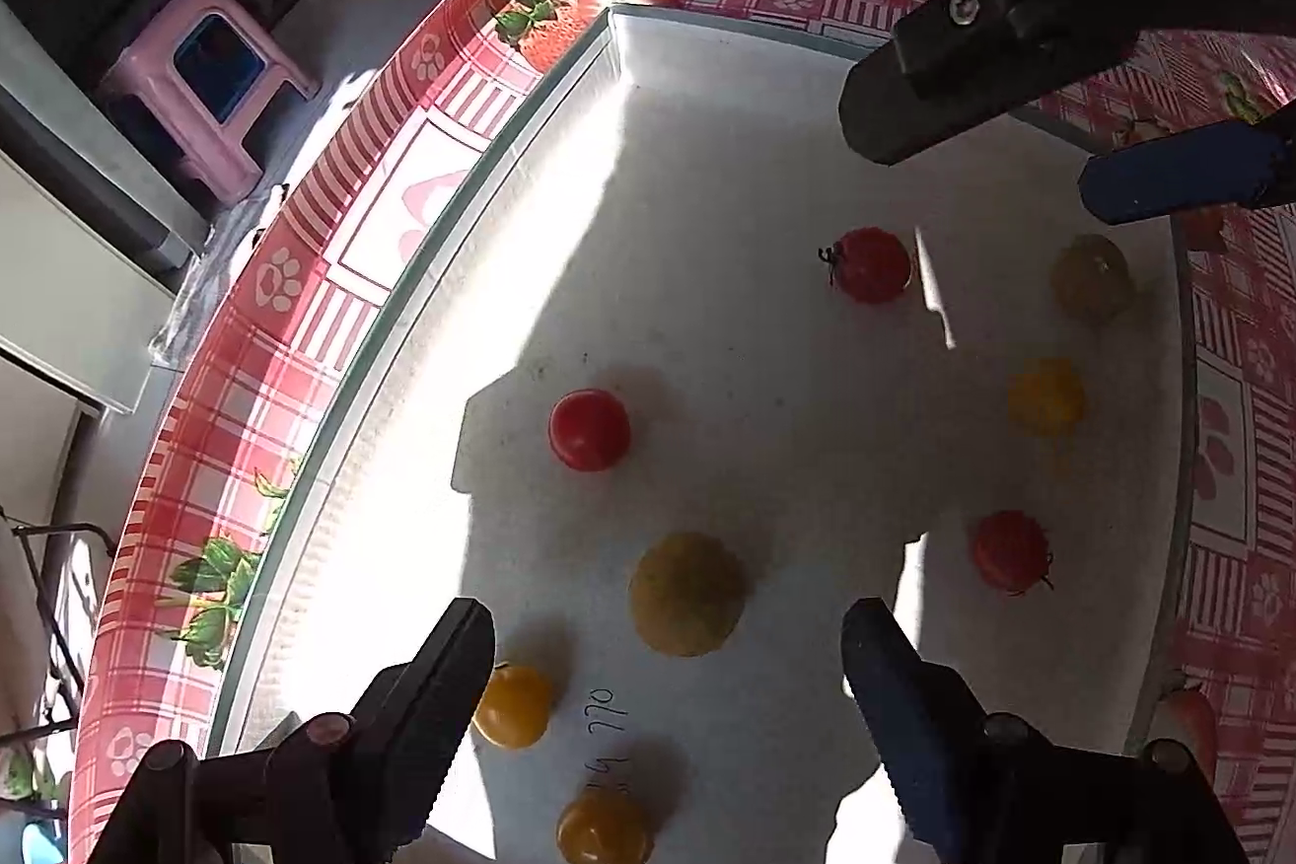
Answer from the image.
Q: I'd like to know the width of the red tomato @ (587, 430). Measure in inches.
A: 0.8 inches
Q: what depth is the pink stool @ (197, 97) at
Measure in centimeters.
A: 79.5 centimeters
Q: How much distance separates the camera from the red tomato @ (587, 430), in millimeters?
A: 145 millimeters
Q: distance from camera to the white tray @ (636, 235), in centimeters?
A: 18.1 centimeters
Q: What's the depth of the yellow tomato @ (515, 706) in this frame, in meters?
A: 0.127 meters
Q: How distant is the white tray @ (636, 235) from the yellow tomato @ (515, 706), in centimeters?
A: 13.8 centimeters
